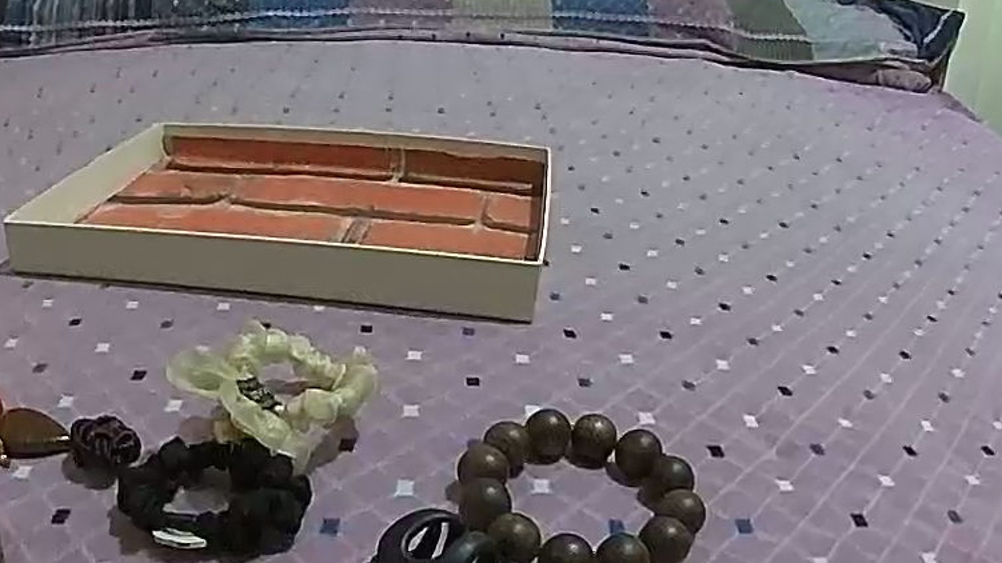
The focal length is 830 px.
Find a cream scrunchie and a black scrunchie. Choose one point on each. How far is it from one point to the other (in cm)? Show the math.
Cream scrunchie: pixel (291, 428), depth ≈ 30.7 cm
Black scrunchie: pixel (268, 500), depth ≈ 28.1 cm
Offset in the image plane ≈ 2.4 cm
Depth offset = 30.7 - 28.1 = 2.6 cm
Straight-line distance = √(offset in the image plane² + depth offset²) = √(2.4² + 2.6²) = 3.5 cm
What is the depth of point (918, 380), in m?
0.419
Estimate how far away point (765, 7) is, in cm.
132.8
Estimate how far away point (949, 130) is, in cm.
107.5
